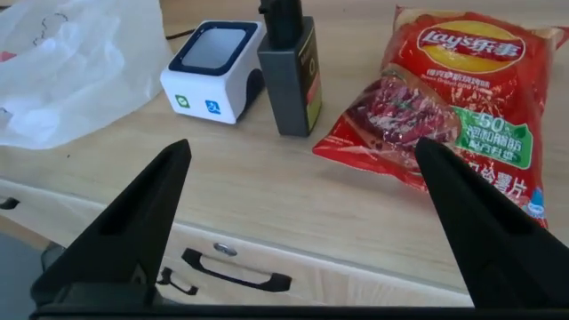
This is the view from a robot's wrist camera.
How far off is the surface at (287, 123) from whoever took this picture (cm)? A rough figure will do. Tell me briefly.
In this image, the depth of the surface at (287, 123) is roughly 28 cm.
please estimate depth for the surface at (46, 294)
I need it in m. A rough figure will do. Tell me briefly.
The z-distance from the camera to the surface at (46, 294) is 0.06 m.
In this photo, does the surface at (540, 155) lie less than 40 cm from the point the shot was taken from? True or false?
true
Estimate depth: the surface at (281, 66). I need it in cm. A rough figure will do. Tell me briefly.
The surface at (281, 66) lies at roughly 23 cm from the camera.
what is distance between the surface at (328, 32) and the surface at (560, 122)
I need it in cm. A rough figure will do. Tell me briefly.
The Euclidean distance from the surface at (328, 32) to the surface at (560, 122) measures 29 cm.
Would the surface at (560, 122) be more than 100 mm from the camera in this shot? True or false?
true
